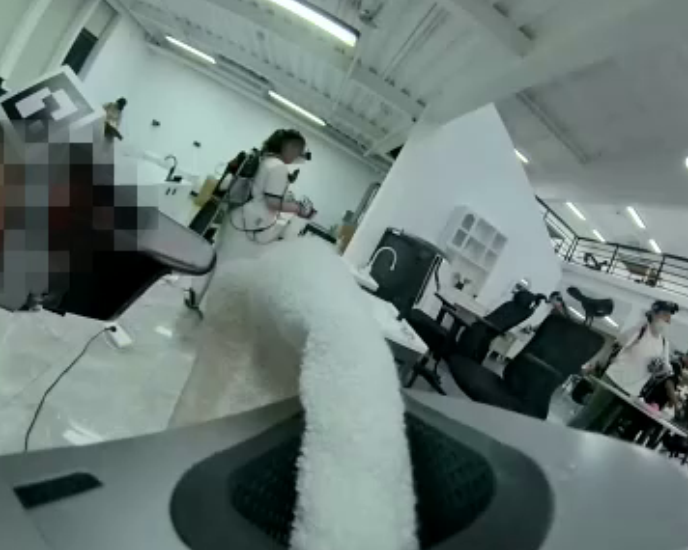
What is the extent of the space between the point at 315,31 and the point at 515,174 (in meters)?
3.717

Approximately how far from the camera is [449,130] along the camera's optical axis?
353.0 centimetres

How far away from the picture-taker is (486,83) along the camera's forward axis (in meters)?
1.920

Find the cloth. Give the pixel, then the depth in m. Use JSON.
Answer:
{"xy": [335, 365], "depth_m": 0.077}

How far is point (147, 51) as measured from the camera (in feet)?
15.883

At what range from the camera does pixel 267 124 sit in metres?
5.963

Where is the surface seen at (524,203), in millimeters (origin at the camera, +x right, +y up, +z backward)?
(3075, 1181, -4337)

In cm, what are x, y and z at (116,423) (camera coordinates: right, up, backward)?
(-98.8, -66.1, -105.2)

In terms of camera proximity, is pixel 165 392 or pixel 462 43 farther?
pixel 462 43

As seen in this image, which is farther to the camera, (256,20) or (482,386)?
(256,20)

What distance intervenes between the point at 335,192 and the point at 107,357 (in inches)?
196.09

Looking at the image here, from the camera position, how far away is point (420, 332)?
2.205 meters

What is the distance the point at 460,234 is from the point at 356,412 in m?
4.517

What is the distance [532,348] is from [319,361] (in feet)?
6.988

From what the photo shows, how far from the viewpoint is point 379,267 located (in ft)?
9.441

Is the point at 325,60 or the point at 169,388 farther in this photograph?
the point at 325,60

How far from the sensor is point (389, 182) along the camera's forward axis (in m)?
3.200

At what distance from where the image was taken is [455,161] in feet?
12.406
